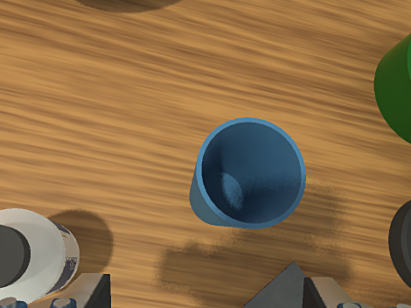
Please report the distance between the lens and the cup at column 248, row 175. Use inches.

12.1

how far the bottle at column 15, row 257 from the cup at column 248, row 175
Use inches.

6.9

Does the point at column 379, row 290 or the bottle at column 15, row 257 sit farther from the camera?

point at column 379, row 290

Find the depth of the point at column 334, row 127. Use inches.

14.2

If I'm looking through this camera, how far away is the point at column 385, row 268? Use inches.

13.2

